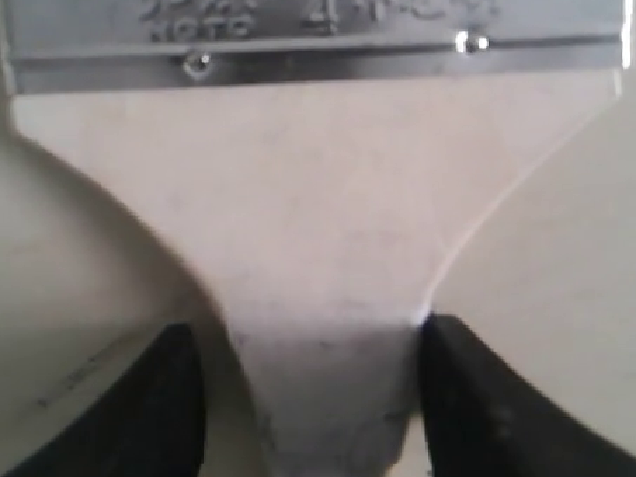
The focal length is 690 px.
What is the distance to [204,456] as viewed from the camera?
121mm

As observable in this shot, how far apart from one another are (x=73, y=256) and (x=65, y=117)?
26 millimetres

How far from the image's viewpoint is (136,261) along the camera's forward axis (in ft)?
0.385

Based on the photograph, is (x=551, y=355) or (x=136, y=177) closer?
(x=136, y=177)

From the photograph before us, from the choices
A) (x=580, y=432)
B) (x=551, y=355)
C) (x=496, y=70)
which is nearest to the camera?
(x=580, y=432)

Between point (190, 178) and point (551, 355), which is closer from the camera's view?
point (190, 178)

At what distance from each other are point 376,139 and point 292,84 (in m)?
0.015

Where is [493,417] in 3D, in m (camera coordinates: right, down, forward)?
(0.021, 0.021, 0.086)

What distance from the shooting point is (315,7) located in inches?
3.89

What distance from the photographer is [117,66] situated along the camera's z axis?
10.0 cm

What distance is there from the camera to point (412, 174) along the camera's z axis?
0.107 meters

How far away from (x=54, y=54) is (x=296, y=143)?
0.125ft

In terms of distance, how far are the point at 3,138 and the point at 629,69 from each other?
102 millimetres

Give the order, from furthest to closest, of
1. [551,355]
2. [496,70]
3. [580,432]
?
1. [551,355]
2. [496,70]
3. [580,432]

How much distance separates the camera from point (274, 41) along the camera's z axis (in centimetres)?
10.0

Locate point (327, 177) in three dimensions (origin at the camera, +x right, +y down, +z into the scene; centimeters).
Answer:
(0.2, -0.9, 10.6)

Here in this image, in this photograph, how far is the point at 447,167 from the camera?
10.7cm

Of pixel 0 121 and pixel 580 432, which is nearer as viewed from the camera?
pixel 580 432

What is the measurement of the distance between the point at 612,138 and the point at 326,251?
5.1 centimetres

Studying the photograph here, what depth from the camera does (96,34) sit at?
9.9cm

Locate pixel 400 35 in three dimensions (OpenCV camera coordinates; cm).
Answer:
(1.2, -3.0, 10.1)

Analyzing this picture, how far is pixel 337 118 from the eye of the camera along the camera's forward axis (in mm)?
104

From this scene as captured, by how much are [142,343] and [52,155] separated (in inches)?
1.45
